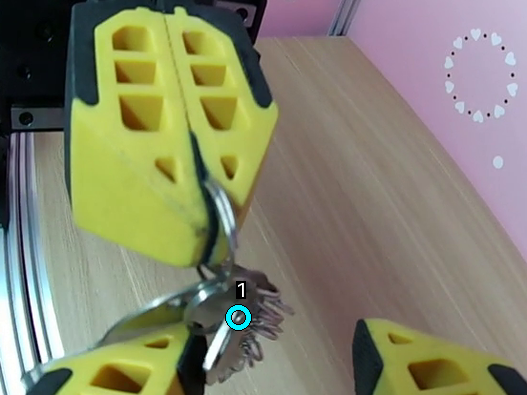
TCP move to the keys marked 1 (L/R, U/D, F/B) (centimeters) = left 1.1 / up 1.2 / back 0.1
